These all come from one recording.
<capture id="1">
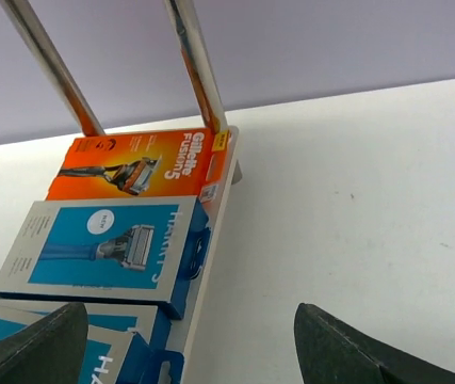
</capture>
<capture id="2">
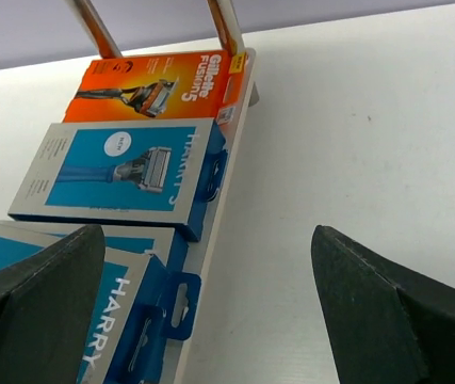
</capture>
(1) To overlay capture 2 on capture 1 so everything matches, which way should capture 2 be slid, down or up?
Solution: Down
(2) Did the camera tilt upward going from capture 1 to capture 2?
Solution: No
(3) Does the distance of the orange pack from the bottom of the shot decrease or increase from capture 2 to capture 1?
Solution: Decrease
